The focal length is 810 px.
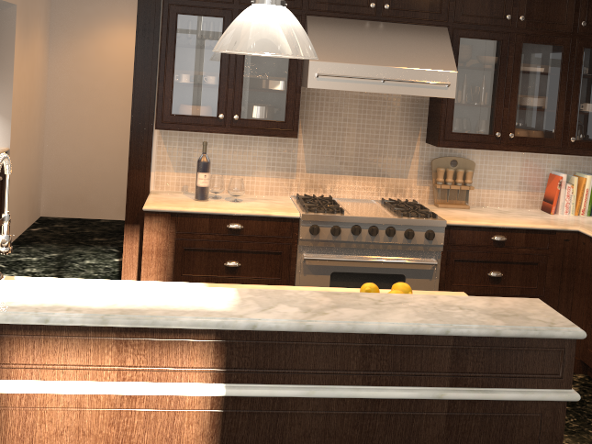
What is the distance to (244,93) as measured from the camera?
511cm

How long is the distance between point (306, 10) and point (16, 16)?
324 cm

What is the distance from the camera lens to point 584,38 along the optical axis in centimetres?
527

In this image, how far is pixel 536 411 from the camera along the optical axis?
2394 mm

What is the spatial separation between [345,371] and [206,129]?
3061 mm

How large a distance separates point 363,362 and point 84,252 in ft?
18.2

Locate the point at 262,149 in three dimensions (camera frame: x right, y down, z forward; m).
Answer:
(-0.23, -0.49, 5.48)

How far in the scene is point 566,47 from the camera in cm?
527

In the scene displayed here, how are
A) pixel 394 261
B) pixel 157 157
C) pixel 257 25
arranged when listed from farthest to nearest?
pixel 157 157 > pixel 394 261 > pixel 257 25

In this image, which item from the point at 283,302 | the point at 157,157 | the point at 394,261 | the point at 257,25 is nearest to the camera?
the point at 257,25

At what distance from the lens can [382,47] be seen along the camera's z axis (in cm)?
496

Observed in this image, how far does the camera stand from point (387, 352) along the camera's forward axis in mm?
2321

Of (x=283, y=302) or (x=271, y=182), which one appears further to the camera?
(x=271, y=182)

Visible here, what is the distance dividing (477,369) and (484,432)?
7.4 inches

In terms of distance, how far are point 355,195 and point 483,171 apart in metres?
0.93

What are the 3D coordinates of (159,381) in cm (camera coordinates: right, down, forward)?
(-37, 42, 225)

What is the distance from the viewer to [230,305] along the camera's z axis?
2346 mm

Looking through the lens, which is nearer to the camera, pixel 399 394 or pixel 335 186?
pixel 399 394

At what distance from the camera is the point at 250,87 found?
5105mm

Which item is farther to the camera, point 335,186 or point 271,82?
point 335,186

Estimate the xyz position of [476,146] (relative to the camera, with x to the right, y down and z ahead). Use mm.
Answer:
(1202, -501, 5331)

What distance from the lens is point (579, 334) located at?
2345mm

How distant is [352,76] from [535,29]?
1370 millimetres
